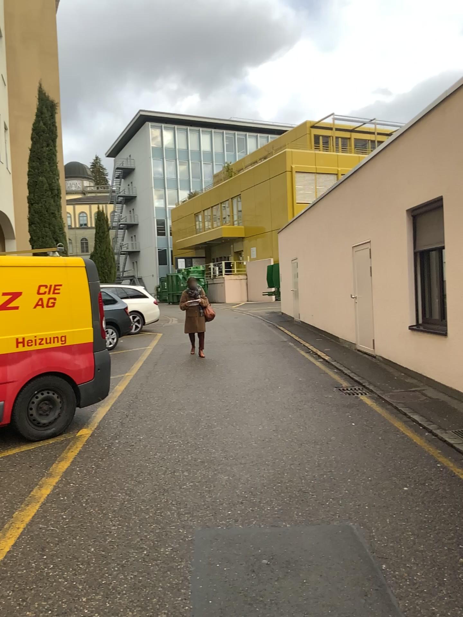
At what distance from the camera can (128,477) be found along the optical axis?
13.4ft

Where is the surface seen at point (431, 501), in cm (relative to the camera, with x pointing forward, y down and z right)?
(355, 139, 140)

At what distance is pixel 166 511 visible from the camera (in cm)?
349

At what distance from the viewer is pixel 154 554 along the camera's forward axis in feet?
9.71

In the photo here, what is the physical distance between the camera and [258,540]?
3047 mm

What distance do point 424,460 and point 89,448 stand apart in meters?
3.00

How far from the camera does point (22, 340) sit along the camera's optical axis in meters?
5.00

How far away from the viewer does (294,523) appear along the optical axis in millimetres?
3330

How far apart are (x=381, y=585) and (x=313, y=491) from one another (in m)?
1.13

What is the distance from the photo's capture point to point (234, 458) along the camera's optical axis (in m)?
4.45

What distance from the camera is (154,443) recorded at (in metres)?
4.83

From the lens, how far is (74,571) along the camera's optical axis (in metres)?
2.81

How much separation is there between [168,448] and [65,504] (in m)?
1.20

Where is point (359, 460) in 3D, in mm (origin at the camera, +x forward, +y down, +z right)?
(4352, 1349, 1095)

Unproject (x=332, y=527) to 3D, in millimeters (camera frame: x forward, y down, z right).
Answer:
(3143, 1389, 628)
